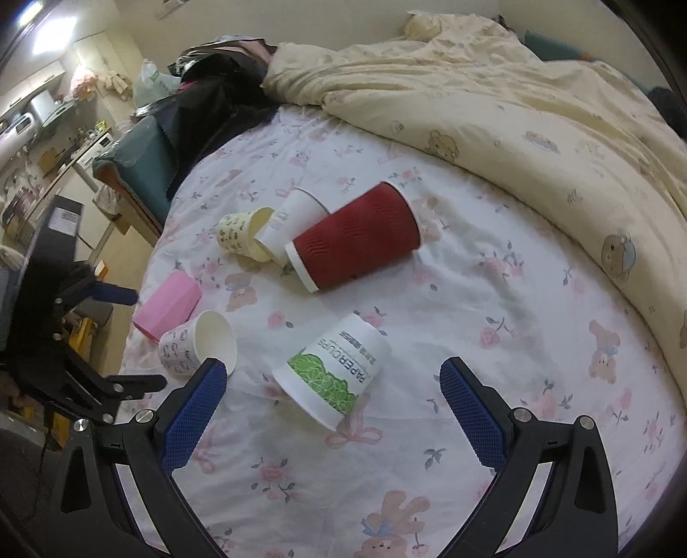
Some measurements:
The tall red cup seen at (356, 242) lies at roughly 10 in from the camera.
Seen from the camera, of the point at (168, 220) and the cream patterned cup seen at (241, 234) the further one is the point at (168, 220).
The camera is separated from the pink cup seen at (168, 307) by 11 in.
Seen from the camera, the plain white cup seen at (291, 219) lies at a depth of 11 in.
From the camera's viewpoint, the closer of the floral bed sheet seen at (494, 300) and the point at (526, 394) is the point at (526, 394).
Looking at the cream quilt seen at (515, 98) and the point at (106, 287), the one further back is the cream quilt seen at (515, 98).
